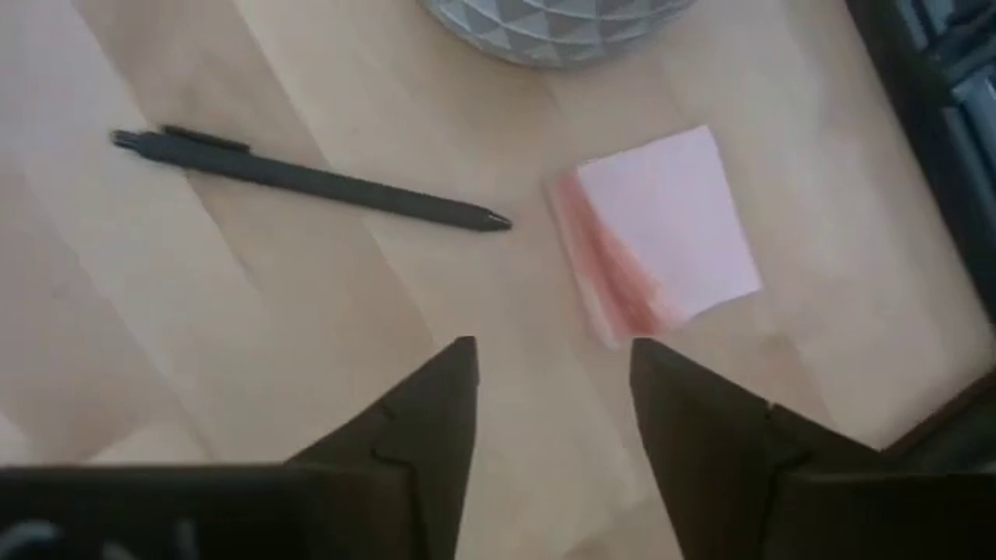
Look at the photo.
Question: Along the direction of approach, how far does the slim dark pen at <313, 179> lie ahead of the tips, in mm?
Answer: ~89 millimeters

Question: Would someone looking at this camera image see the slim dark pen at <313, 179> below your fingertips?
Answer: no

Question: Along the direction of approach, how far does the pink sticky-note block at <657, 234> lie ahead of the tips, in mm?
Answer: ~112 millimeters

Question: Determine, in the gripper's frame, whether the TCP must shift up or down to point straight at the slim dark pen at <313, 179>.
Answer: up

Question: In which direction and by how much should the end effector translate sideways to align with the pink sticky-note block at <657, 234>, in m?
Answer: right 0.058 meters

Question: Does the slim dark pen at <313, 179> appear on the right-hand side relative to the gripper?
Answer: no

